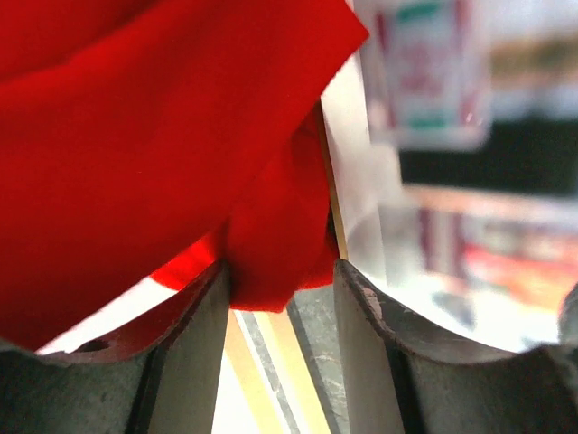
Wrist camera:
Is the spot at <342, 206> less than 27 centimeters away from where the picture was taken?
yes

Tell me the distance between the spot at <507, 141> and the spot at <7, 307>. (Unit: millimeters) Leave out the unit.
118

